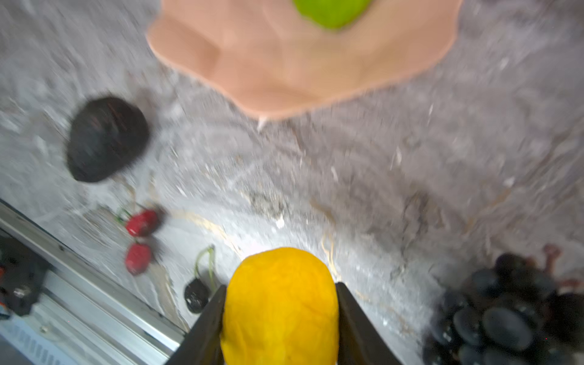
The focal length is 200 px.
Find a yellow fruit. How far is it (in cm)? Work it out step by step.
Location: (280, 314)
Opposite edges: (224, 306), (338, 306)
Span in the image = 338 - 224 = 114 px
Real span ~ 4.2 cm
Depth = focal length * real span / span in the image = 200 * 4.2 / 114 = 7.4 cm
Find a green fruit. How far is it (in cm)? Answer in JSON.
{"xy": [333, 14], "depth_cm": 15.5}
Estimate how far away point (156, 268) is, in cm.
22.3
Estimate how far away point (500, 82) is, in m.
0.159
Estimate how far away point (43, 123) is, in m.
0.262
